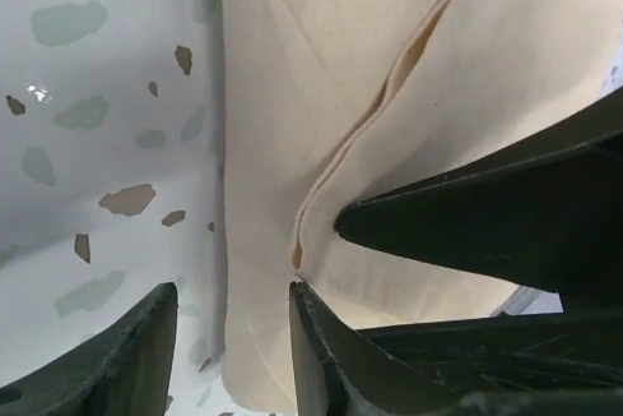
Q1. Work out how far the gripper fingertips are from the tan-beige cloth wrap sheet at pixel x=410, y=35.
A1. 9.4 centimeters.

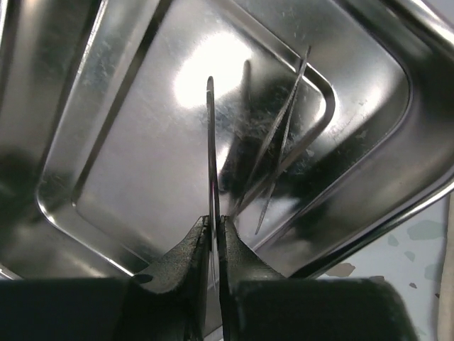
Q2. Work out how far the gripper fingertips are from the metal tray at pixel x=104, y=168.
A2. 8.2 centimeters.

